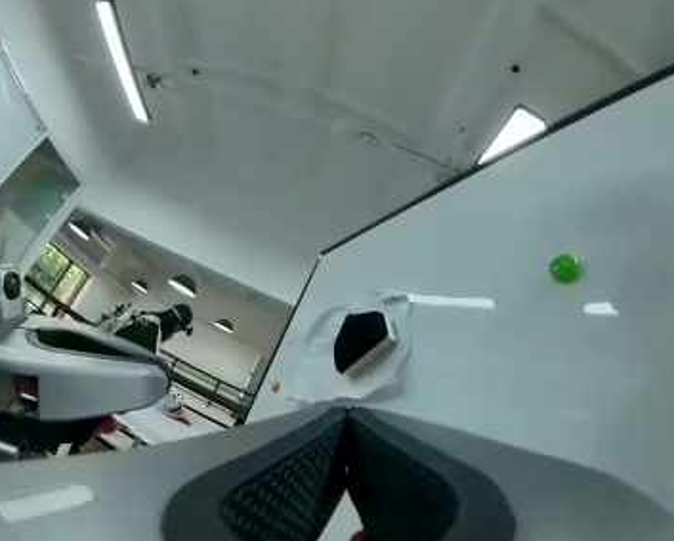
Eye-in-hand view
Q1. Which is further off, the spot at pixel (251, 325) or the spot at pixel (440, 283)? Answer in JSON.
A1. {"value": "spot at pixel (251, 325)"}

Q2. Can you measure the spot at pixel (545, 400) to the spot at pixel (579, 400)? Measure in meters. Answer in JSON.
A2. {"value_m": 0.031}

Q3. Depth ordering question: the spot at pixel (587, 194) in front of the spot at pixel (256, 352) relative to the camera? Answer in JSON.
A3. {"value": true}

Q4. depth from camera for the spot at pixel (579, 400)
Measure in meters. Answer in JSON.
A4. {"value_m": 0.179}

